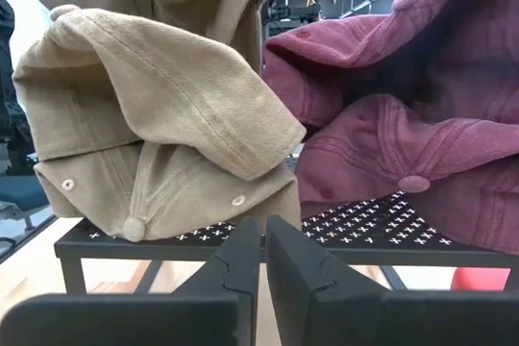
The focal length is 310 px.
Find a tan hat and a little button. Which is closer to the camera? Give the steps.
Tan hat: at (166, 133), depth ≈ 19.1 cm
Little button: at (414, 184), depth ≈ 22.9 cm
Compare the depths: 19.1 < 22.9
Answer: tan hat
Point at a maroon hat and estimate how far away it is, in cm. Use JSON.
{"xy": [451, 149], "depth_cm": 20.3}
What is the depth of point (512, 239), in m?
0.212
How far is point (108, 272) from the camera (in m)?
0.407
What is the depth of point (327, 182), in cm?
26.5
